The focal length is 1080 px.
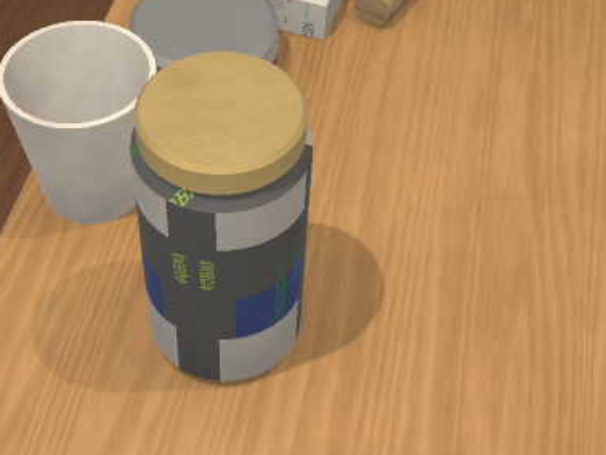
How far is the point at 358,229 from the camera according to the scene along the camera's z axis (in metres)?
0.55

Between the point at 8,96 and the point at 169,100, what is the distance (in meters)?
0.13

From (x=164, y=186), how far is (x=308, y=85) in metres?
0.24

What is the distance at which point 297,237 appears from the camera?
0.44 m

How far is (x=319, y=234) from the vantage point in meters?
0.55

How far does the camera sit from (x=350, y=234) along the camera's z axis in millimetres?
552

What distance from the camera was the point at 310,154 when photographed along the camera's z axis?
41.6cm

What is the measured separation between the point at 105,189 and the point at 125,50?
70mm

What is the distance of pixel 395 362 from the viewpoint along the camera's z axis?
0.51 metres

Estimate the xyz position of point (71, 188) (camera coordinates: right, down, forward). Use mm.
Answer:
(-112, -19, 521)

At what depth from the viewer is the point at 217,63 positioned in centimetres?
41.8

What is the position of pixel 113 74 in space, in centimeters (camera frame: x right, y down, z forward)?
(-9.6, -7.7, 54.1)

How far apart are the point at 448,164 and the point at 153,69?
0.571 feet

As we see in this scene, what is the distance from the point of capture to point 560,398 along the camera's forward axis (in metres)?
0.50

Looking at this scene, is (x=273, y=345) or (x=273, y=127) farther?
(x=273, y=345)
